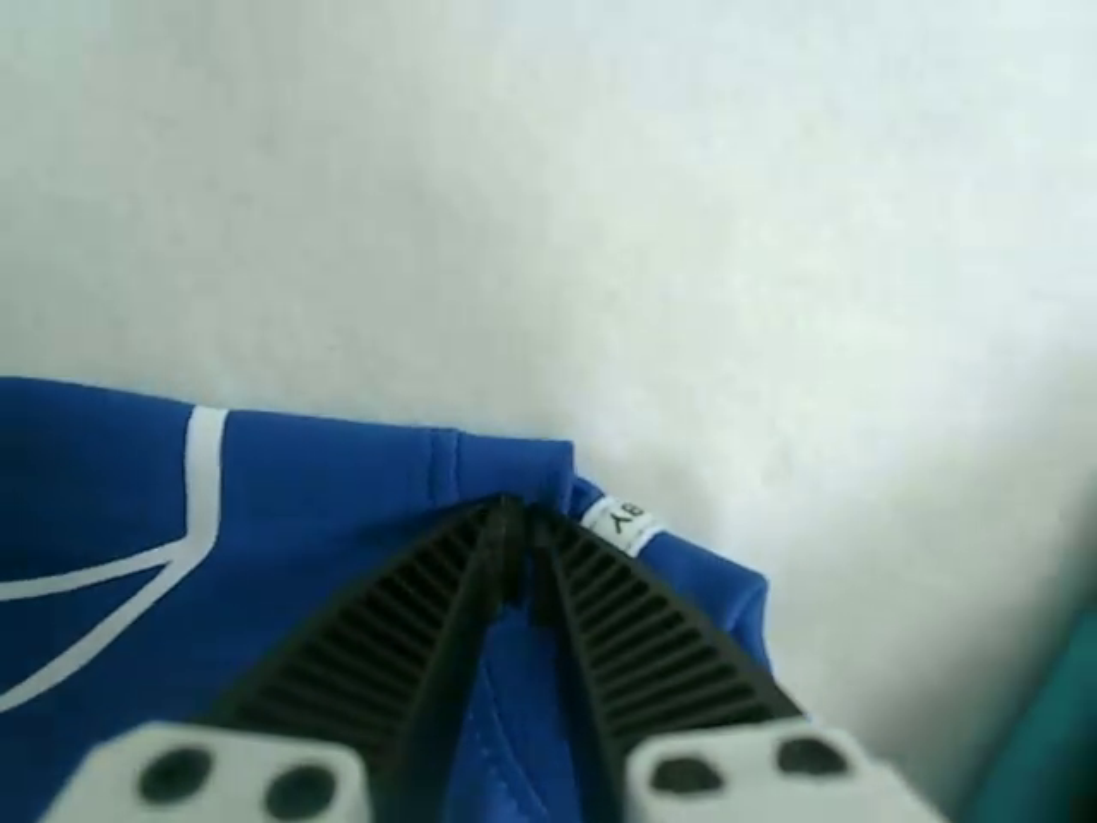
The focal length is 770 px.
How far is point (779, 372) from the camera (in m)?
0.120
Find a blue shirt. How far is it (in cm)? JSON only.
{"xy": [293, 498], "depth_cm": 12.0}
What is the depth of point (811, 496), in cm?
12.4
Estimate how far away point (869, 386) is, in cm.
12.0
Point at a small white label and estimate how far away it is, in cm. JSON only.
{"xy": [617, 516], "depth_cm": 12.2}
